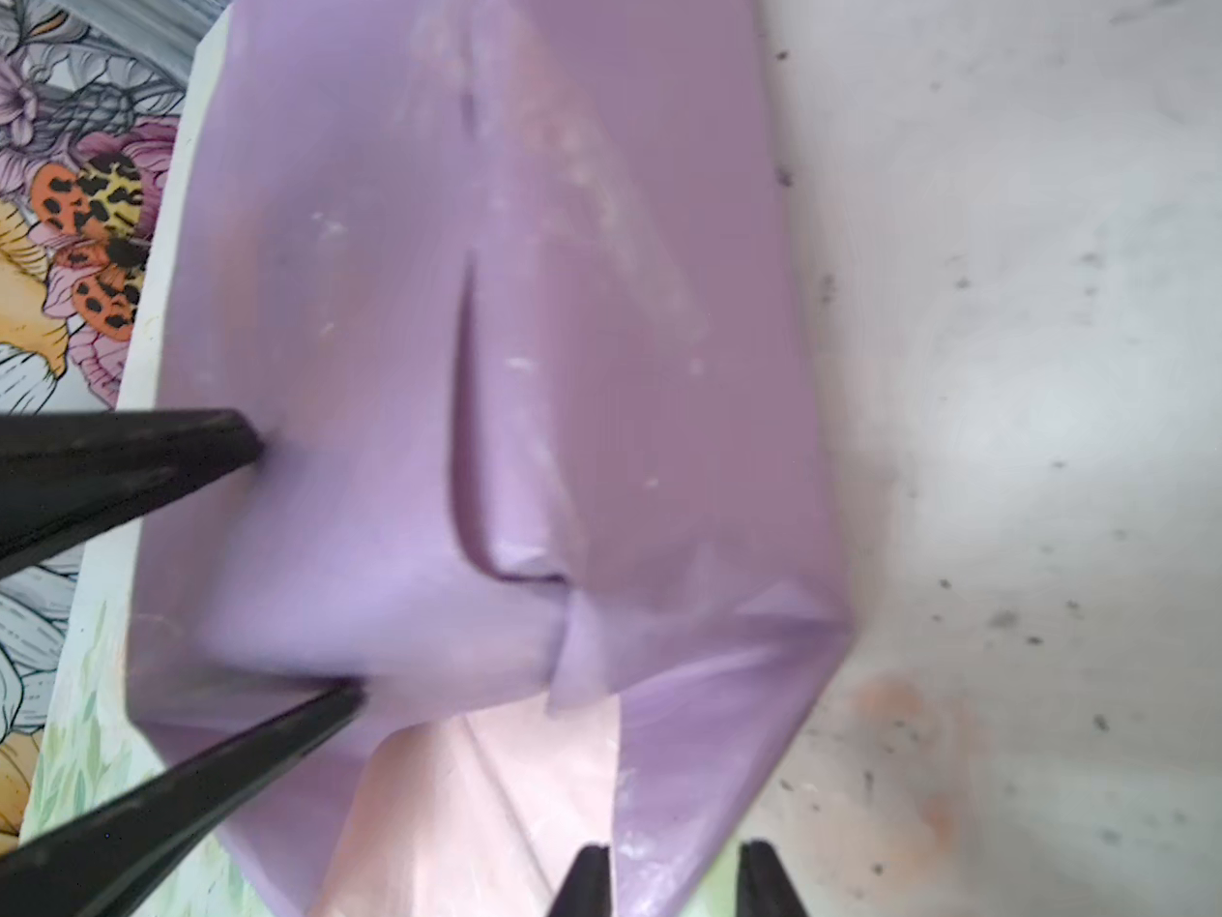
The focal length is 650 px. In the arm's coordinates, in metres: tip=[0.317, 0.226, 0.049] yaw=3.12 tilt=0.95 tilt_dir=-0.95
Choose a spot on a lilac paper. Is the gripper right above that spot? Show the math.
Lilac paper: pixel (486, 302)
Going straight down, the gripper lands at: (791, 834)
Error right in the image ≈ 0.006 m (as if seen from straight overhead; perspective puts the point's pixel left of the landing spot)
Error up in the image ≈ 0.067 m
Image right, in the arm's axes = (cos(yaw), sin(yaw)) = (cos(3.12), sin(3.12)) = (-1.000, 0.022)
Image up, in the arm's axes = (-sin(yaw), cos(yaw)) = (-0.022, -1.000)
Move = error right * image right + error up * image up = 0.006 * (-1.000, 0.022) + 0.067 * (-0.022, -1.000) = (-0.007, -0.067) m
New position = tip + move = (0.317, 0.226) + (-0.007, -0.067) = (0.310, 0.159) m
Distance to move = sqrt((-0.007)^2 + (-0.067)^2) = 0.067 m
Lined up (within 0.02 m)? 0.067 >= 0.02, so no
